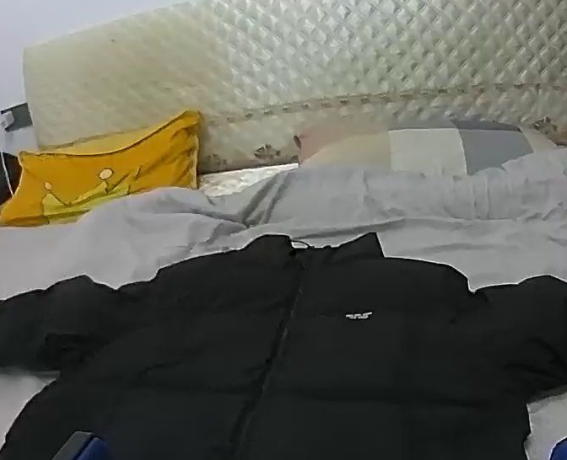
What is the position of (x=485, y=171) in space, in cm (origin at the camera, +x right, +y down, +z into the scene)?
(42.3, -13.1, 104.2)

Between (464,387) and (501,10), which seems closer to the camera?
(464,387)

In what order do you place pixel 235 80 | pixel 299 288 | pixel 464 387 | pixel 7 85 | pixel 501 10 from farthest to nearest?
pixel 7 85 → pixel 235 80 → pixel 501 10 → pixel 299 288 → pixel 464 387

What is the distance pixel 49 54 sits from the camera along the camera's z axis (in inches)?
61.07

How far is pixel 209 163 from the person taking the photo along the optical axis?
5.190 feet

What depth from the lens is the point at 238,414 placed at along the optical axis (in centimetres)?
51.9

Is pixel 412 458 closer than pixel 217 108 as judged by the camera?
Yes

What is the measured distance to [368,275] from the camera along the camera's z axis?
0.730m

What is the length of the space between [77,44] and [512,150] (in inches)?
52.36

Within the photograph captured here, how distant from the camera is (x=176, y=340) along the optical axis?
0.668m

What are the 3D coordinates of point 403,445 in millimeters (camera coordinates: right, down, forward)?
(111, 201, 449)

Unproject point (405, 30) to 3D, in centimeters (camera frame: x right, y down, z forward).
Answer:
(33.0, -56.9, 136.8)

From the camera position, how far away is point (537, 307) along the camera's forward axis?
555mm

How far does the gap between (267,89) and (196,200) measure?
0.561 metres

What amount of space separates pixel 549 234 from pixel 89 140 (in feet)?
4.560

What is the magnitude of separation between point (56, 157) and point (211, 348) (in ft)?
3.777

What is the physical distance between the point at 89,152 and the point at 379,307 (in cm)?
117.8

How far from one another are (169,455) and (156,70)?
1.289 meters

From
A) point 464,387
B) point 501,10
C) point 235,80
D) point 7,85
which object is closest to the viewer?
point 464,387

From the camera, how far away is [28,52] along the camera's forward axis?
5.133 feet

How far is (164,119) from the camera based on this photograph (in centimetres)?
156.2

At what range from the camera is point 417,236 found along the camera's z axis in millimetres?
907
